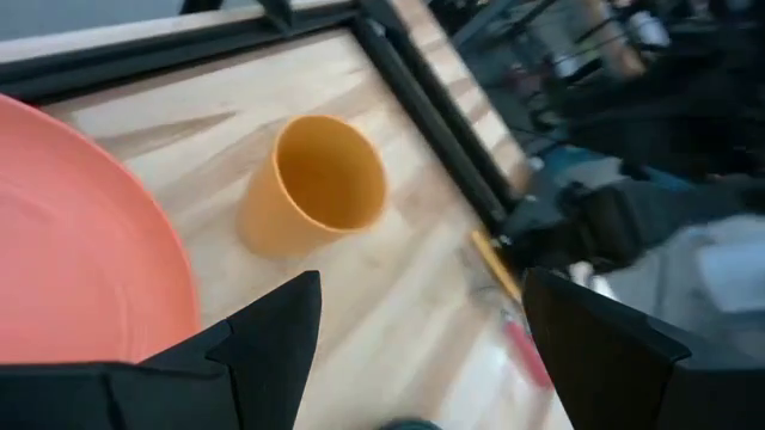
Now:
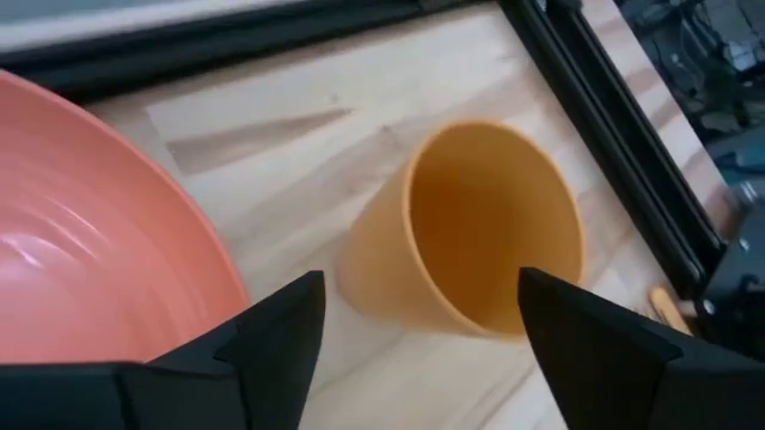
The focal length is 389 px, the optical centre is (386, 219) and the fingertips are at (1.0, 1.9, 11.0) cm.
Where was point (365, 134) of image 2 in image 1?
[248, 130]
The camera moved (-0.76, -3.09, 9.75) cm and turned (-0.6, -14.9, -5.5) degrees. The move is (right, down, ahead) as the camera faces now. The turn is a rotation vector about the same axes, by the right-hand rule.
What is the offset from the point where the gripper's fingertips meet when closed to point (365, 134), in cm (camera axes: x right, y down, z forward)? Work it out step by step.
Match in image 1: (248, 130)
Lens distortion: small
Without the rotation = (248, 130) rotated by (0.6, 14.9, 5.5) degrees = (363, 123)
Disparity in y = 123 - 134 = -11 px
Pixels from centre = 123 - 219 = -96 px
Depth = (focal length * move down - pixels from centre * move ahead) / disparity = (389 * (-3.09) - (-96) * 9.75) / (-11) = (-1202.01 - (-936)) / (-11) = -266.01 / (-11) = 24.2 cm
Right of the camera = (x - centre x) * depth / focal length = (365 - 386) * 24.2 / 389 = -1.3 cm
Down from the camera = (y - centre y) * depth / focal length = (134 - 219) * 24.2 / 389 = -5.3 cm
From the fingertips = (right, down, depth) - fingertips = (-1.3, -5.3, 24.2) - (1.0, 1.9, 11.0) = (-2.3, -7.2, 13.2) cm
Between the fingers? no
